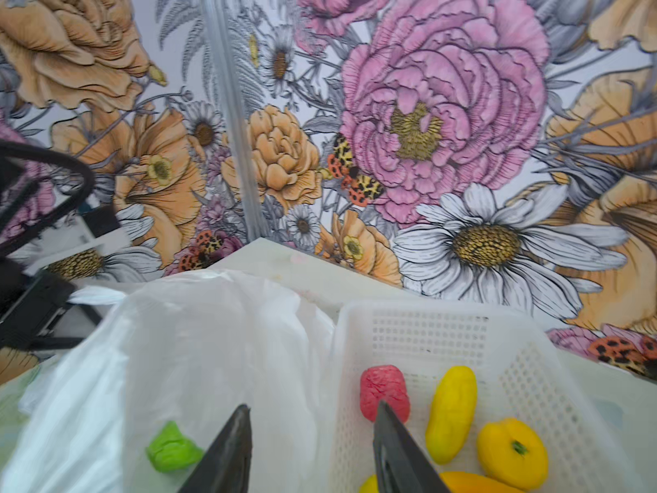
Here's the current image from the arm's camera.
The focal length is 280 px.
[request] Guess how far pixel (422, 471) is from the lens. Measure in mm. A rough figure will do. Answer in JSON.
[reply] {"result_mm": 63}
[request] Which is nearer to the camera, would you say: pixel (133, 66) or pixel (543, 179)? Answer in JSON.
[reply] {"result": "pixel (543, 179)"}
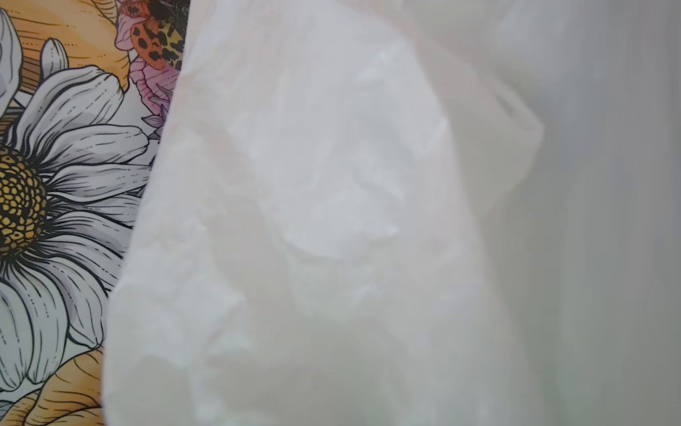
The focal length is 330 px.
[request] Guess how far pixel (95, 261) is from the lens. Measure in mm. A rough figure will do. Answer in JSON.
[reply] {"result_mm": 421}
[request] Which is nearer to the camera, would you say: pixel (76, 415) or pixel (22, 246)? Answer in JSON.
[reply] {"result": "pixel (22, 246)"}
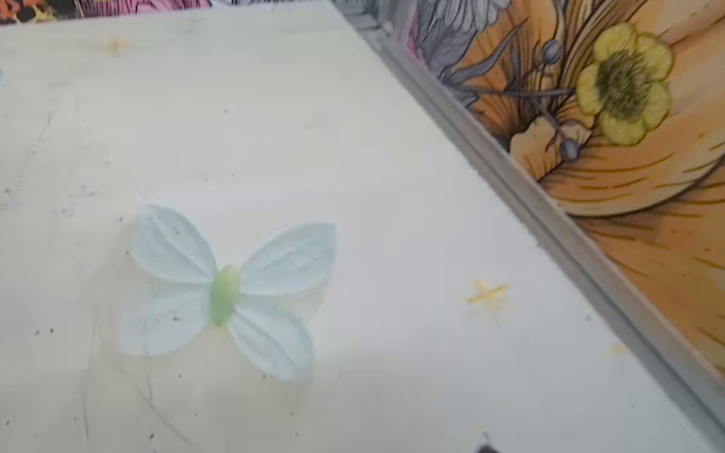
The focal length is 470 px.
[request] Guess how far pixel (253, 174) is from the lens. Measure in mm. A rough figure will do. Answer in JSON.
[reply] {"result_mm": 267}
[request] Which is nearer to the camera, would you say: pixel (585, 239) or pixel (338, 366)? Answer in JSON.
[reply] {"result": "pixel (338, 366)"}
